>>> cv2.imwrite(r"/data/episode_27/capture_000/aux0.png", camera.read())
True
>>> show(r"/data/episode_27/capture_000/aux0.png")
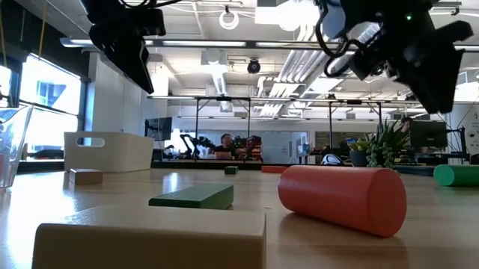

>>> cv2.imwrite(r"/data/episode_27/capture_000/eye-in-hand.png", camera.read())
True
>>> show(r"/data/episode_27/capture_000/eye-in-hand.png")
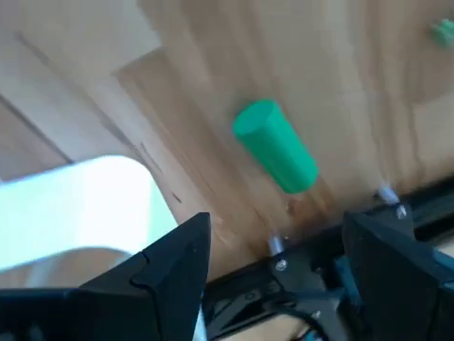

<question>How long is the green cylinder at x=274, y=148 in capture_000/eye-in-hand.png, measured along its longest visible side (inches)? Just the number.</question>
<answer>2.7</answer>
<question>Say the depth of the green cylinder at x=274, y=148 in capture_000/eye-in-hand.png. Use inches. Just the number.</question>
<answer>7.4</answer>
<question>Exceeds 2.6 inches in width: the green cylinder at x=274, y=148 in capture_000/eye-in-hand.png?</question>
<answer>no</answer>
